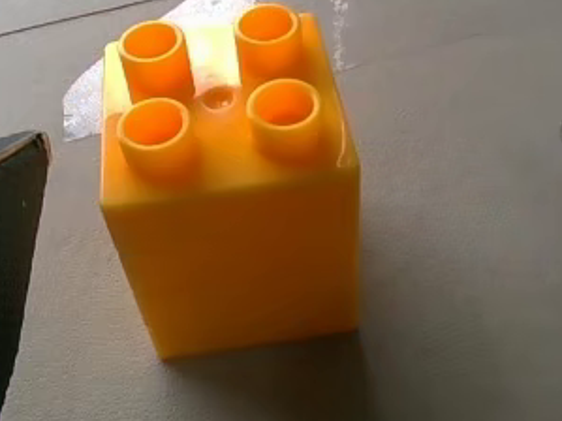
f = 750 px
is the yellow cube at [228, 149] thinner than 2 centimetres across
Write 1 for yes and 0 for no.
0
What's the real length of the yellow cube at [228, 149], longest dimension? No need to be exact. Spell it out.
five centimetres
